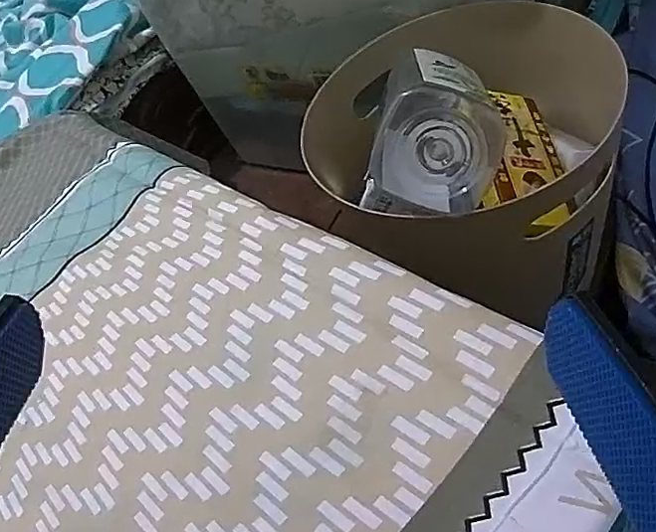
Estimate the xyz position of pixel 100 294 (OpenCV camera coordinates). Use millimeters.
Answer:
(-131, 20, 341)

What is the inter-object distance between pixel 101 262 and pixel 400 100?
20.6 centimetres

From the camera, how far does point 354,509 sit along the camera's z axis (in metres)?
0.208

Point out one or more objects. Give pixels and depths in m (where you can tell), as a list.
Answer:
- tan round bin (592, 85): 0.373 m
- clear plastic bottle (433, 144)
- yellow printed carton (523, 144): 0.391 m

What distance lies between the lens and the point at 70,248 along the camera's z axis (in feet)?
1.269

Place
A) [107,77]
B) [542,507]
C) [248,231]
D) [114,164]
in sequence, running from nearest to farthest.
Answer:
[542,507] → [248,231] → [114,164] → [107,77]

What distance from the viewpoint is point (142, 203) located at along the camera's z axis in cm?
38.6

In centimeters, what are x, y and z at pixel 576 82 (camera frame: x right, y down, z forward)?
(17.6, -12.1, 39.1)

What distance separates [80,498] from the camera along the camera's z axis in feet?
0.806

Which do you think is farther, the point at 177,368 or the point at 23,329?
the point at 177,368

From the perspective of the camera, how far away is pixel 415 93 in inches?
10.89

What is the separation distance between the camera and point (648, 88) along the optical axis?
0.540 meters

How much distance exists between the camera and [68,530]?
0.772 feet

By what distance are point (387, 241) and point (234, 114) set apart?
39.8cm

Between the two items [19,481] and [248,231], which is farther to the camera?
[248,231]

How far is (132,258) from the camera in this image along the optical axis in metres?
0.353

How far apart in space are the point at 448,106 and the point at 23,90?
0.566 metres

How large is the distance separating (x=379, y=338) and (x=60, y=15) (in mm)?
851
